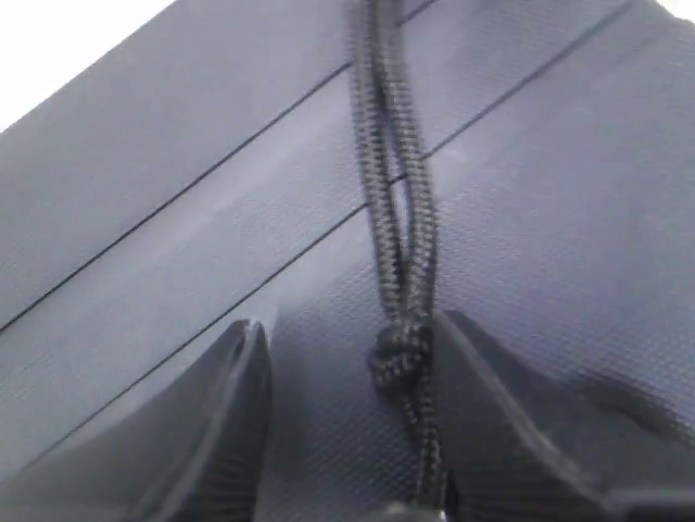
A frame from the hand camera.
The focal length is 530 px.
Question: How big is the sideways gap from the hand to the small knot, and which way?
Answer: Right: 1.1cm

